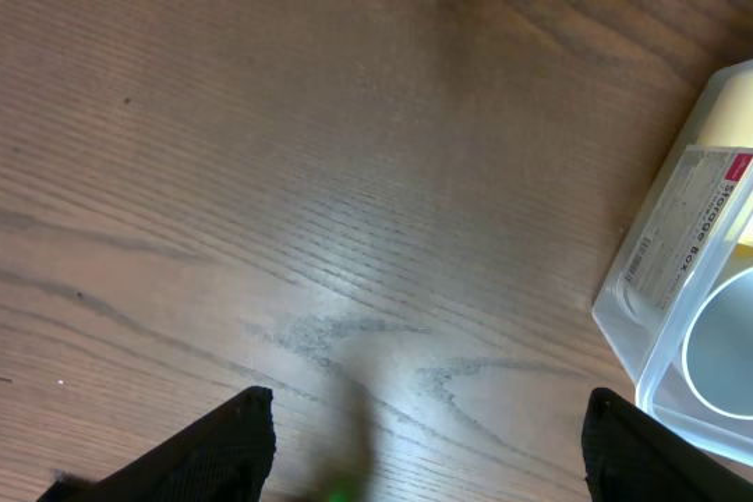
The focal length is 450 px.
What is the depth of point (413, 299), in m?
0.29
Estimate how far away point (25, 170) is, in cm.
26.5
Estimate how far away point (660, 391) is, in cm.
19.9
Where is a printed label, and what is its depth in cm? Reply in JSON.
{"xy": [711, 168], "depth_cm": 21.0}
